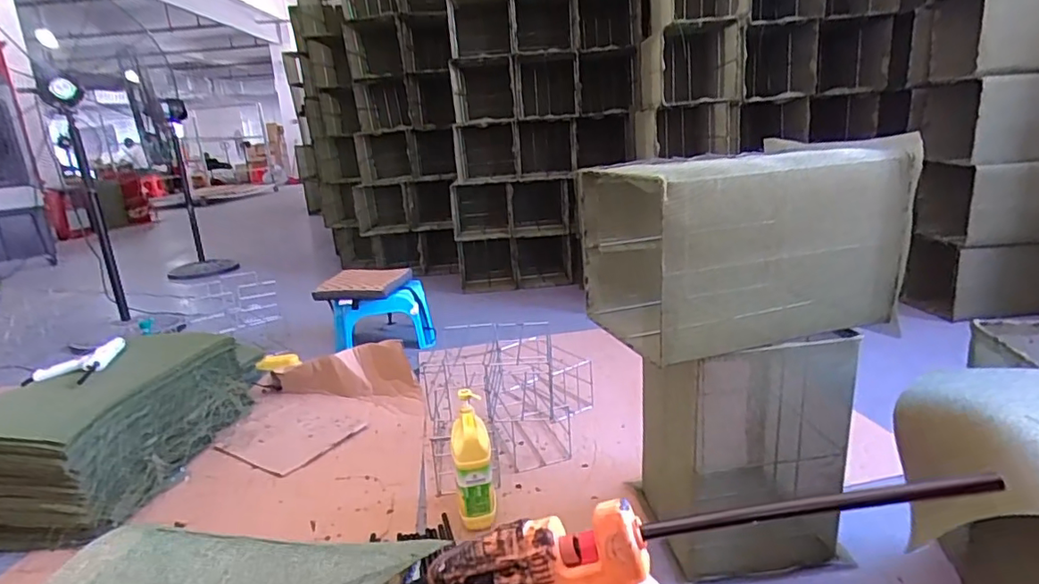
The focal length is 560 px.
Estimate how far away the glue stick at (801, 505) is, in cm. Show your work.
Edge pixels: (640, 530), (1003, 480)
Physical size ~ 23.2 cm
Apparent size = sqrt((1003 - 640)**2 + (530 - 480)**2) = 366 px
Distance from the camera = focal length * physical size / apparent size = 560 * 23.2 / 366 = 35.5 cm
